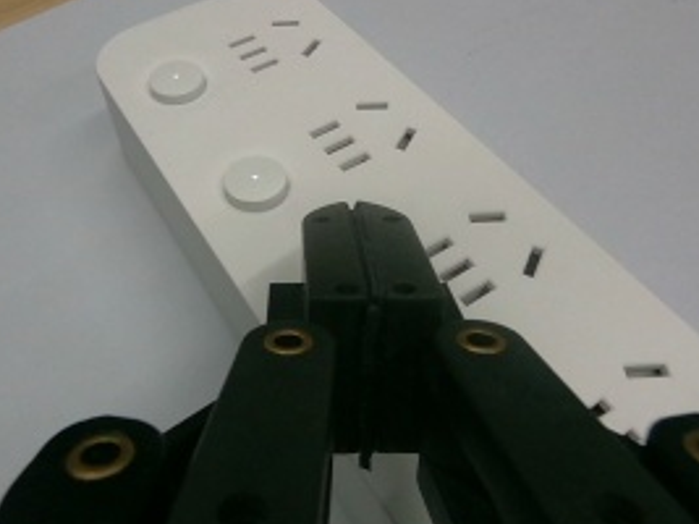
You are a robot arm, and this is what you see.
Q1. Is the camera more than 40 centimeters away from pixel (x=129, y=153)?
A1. no

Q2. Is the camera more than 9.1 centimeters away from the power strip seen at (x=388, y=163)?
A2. yes

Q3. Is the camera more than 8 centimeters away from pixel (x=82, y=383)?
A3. yes

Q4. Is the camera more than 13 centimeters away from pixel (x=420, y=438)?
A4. no

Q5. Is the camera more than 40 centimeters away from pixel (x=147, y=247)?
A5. no

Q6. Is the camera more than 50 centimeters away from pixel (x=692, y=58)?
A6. no

